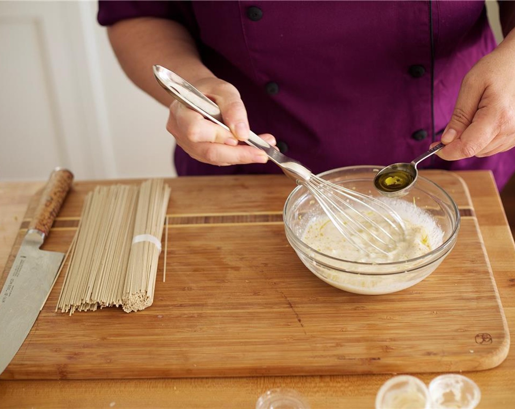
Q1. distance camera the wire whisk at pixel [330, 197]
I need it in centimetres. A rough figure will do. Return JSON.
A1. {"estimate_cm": 88}

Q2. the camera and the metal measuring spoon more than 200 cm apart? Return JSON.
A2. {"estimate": false}

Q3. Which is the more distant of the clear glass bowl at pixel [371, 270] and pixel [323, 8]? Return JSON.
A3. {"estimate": "pixel [323, 8]"}

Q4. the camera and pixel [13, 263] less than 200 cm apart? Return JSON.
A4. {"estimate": true}

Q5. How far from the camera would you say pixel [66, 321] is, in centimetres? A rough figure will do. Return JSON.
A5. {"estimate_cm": 81}

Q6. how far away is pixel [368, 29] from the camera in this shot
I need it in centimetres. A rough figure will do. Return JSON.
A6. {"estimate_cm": 91}

